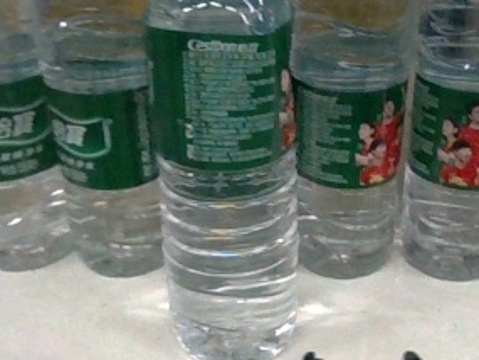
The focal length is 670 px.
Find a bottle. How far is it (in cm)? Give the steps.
Pixel: (219, 19)
Edge pixels: (151, 103), (288, 99)
Apparent size = √((288 - 151)² + (103 - 99)²) = 137 px
True size ≈ 5.3 cm
Depth = focal length × true size / apparent size = 670 × 5.3 / 137 = 25.9 cm
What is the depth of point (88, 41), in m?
0.323
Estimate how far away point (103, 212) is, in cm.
36.9
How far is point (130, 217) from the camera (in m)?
0.372
